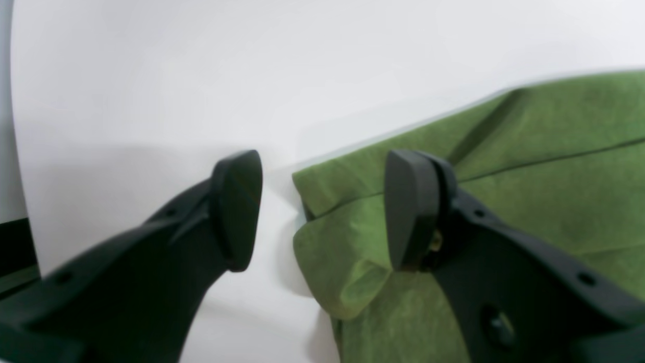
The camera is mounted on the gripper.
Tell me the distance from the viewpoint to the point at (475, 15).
about 6.0in

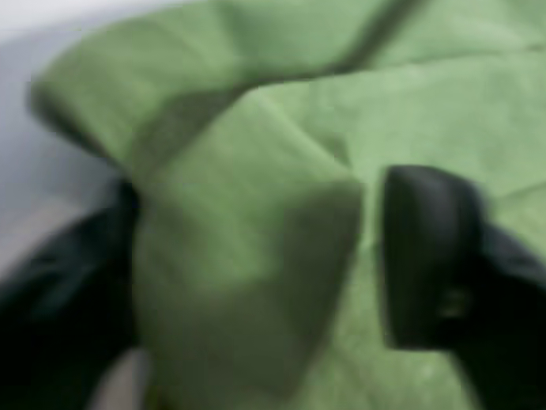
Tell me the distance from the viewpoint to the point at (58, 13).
about 4.4in

